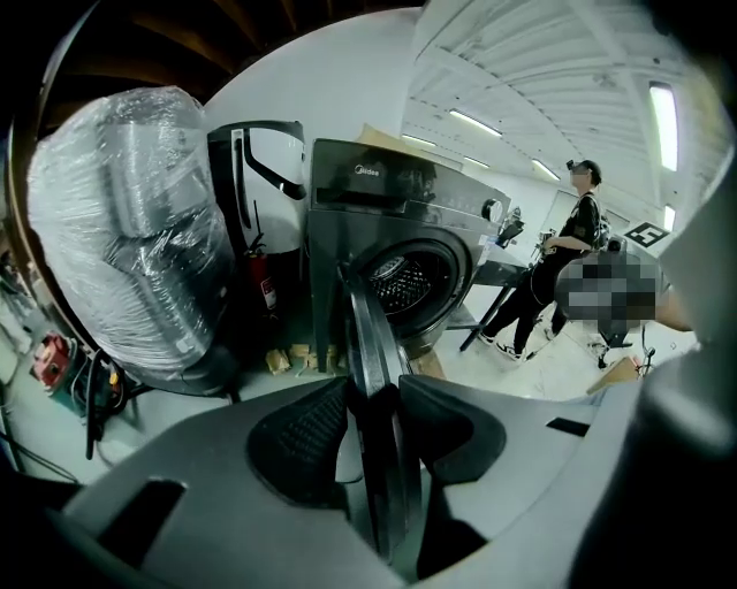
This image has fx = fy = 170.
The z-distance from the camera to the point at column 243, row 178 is 725mm.
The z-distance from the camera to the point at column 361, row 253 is 396mm.
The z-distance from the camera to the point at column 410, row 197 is 338mm.
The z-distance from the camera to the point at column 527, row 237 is 3559mm.
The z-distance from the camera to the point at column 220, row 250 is 553mm.
